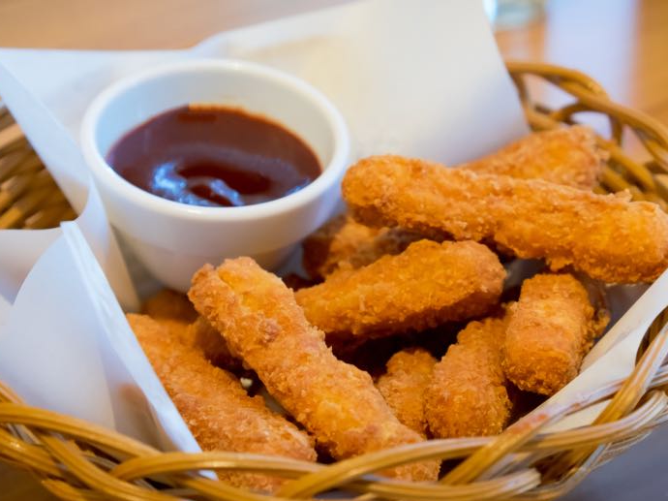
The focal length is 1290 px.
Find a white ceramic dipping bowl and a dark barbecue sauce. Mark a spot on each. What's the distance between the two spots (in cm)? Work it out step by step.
White ceramic dipping bowl: at (214, 226), depth ≈ 34.1 cm
Dark barbecue sauce: at (213, 158), depth ≈ 36.6 cm
Gap across the image ≈ 2.0 cm
Depth gap = 36.6 - 34.1 = 2.5 cm
Total distance = sqrt(gap across the image^2 + depth gap^2) = sqrt(2.0^2 + 2.5^2) = 3.2 cm
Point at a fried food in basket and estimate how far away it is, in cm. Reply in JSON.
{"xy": [517, 216], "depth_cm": 33.7}
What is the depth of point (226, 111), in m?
0.381
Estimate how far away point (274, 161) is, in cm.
36.9
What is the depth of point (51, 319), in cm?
29.6
